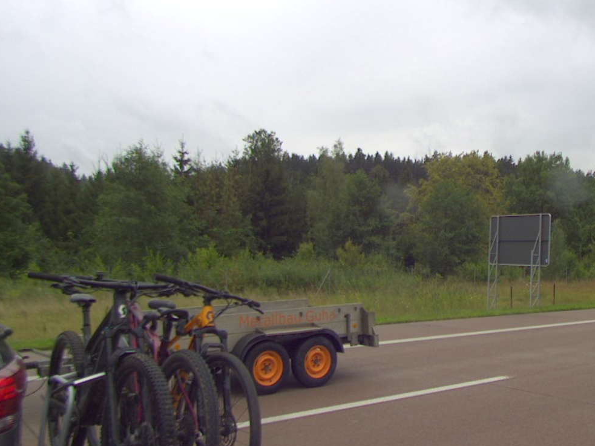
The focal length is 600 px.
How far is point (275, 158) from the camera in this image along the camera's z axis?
6135cm

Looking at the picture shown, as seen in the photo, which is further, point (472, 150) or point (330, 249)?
point (472, 150)

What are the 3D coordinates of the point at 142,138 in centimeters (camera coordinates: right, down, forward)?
(-900, -476, 3772)

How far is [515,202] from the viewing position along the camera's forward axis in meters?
66.0

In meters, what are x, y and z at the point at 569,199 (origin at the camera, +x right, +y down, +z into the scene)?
(28.38, -2.49, 59.71)

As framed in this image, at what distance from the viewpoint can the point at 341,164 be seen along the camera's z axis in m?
56.7

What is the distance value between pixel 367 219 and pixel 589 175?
1072 inches

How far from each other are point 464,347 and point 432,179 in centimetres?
4615

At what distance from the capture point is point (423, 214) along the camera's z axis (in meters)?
46.7

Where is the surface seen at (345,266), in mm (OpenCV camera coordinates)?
(2794, 2368, 33999)

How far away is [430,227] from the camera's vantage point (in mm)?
46769

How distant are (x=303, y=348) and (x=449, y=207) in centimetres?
3933

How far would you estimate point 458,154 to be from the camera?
54730 mm

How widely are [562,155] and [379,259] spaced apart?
34.4 meters

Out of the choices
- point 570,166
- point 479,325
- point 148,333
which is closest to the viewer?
point 148,333

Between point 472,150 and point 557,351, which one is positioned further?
point 472,150

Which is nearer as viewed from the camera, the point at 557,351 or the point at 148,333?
the point at 148,333

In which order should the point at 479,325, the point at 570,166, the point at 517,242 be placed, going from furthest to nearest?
the point at 570,166, the point at 517,242, the point at 479,325

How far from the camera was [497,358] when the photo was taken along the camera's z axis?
9.34 meters

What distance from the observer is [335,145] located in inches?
2272

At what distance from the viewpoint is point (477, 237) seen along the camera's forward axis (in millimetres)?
45757

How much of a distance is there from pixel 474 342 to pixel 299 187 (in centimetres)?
5477

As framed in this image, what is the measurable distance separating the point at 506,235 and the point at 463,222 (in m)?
21.8
